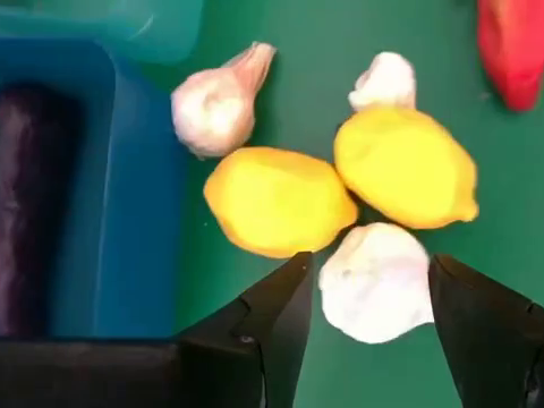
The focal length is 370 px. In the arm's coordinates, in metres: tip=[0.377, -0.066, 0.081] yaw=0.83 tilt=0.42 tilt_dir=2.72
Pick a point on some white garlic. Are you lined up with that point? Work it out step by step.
White garlic: at (375, 281)
Going straight down, the gripper lands at: (368, 258)
Error right in the image ≈ 0.003 m
Error up in the image ≈ -0.009 m
Image right, in the arm's axes = (cos(yaw), sin(yaw)) = (cos(0.83), sin(0.83)) = (0.675, 0.738)
Image up, in the arm's axes = (-sin(yaw), cos(yaw)) = (-0.738, 0.675)
Move = error right × image right + error up × image up = 0.003 × (0.675, 0.738) + (-0.009) × (-0.738, 0.675) = (0.009, -0.004) m
New position = tip + move = (0.377, -0.066) + (0.009, -0.004) = (0.386, -0.070) m
Distance to move = √(0.009² + (-0.004)²) = 0.010 m
Lined up (within 0.02 m)? 0.010 < 0.02, so yes
